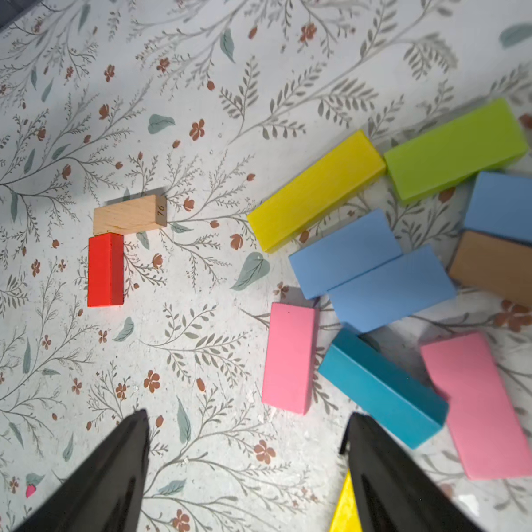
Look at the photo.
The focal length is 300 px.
If I stand where the camera is, which way do I move my hand to go from the teal block at pixel [381, 387] to the pink block at pixel [289, 357], left or right?
Answer: Left
From the camera, which is not to the left of the other, the teal block at pixel [381, 387] or the pink block at pixel [289, 357]?
Answer: The teal block
